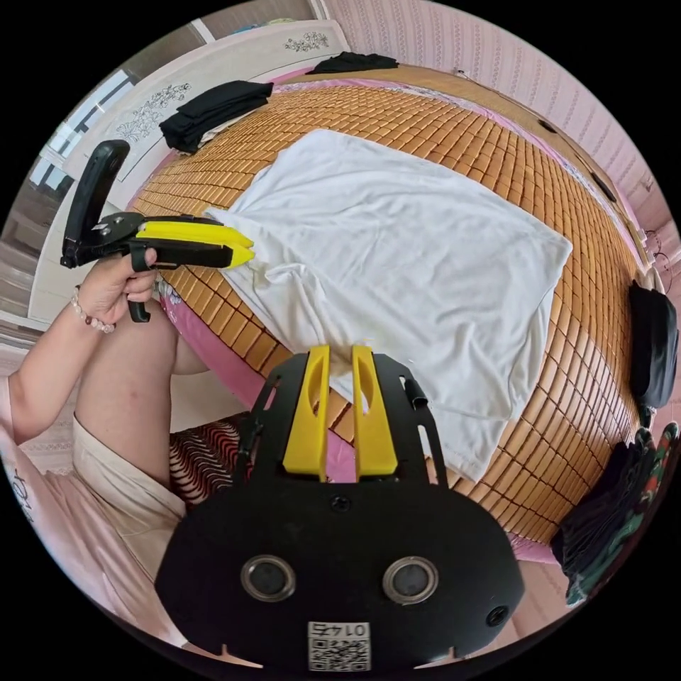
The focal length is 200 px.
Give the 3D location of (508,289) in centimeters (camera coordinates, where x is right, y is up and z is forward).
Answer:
(17.8, 6.5, 16.5)

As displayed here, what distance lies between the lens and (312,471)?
0.06 meters

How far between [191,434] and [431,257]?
49.9cm

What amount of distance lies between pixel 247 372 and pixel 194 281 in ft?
0.54

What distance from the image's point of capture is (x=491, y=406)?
151 millimetres

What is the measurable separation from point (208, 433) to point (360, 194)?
505 millimetres

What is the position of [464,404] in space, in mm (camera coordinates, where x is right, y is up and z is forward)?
(111, -50, 158)

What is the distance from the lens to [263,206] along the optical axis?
8.86 inches

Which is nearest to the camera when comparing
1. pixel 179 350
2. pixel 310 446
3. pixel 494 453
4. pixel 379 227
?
pixel 310 446

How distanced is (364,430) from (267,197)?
1.037ft

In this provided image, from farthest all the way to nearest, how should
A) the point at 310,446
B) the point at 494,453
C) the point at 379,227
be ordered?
the point at 379,227 → the point at 494,453 → the point at 310,446

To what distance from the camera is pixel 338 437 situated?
0.18m

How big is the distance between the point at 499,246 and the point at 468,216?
0.173 ft

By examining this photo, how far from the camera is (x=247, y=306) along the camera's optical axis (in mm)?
207

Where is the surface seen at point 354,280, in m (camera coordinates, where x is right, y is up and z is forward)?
(0.011, 0.069, 0.192)

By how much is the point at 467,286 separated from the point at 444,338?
6.2cm

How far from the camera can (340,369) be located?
178 millimetres

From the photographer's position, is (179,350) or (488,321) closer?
(488,321)

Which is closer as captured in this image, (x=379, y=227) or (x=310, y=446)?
(x=310, y=446)

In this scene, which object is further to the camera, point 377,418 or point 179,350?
point 179,350

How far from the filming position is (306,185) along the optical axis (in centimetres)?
22.1

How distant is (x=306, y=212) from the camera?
213 millimetres

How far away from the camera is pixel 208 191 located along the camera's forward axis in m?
0.26
